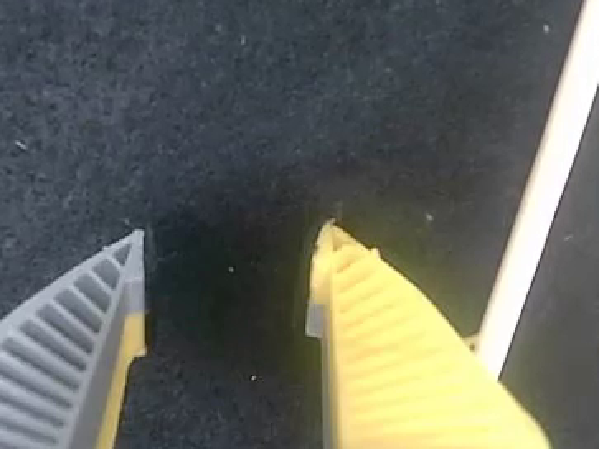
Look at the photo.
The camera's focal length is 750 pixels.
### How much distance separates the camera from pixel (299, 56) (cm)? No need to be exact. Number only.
12

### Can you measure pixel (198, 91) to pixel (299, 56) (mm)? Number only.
17

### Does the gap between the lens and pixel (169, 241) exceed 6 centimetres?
yes

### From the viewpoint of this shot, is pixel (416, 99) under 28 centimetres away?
yes

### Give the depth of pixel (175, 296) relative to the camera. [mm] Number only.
134

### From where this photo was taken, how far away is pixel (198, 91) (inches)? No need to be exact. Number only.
5

